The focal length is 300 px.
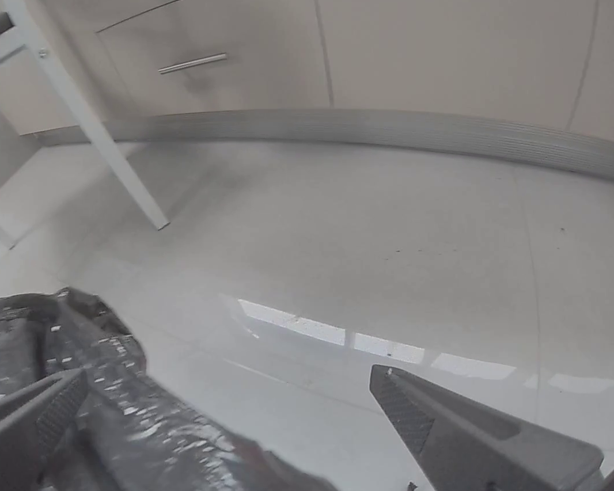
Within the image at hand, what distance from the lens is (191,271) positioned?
446 mm

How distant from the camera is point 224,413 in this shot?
318 millimetres

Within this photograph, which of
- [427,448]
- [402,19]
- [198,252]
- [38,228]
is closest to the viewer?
[427,448]

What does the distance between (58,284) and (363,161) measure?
654mm

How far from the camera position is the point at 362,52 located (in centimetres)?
38.8

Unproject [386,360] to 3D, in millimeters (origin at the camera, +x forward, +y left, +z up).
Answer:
(358, -99, -136)

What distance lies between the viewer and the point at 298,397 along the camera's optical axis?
0.327m

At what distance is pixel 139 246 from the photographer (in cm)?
49.1

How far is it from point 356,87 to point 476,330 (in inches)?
14.66

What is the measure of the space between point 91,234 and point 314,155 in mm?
503

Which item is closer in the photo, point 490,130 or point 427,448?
point 427,448

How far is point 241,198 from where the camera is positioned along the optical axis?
0.533 metres

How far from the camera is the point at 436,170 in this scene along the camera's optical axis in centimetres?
52.1

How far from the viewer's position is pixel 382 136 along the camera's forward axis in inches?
21.87

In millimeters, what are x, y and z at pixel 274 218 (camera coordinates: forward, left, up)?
(495, 53, 45)

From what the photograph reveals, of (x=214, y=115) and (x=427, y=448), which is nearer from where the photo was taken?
(x=427, y=448)

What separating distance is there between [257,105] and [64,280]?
1.678 feet

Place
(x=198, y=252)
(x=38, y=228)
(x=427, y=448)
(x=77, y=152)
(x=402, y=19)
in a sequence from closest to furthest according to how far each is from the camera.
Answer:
(x=427, y=448) → (x=402, y=19) → (x=198, y=252) → (x=38, y=228) → (x=77, y=152)

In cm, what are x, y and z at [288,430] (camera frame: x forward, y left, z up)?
(30.6, 1.1, -20.3)

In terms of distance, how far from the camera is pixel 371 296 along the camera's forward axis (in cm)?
39.5

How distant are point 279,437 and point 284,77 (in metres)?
0.506

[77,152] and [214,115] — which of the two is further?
[77,152]

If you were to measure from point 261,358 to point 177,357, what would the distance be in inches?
4.52
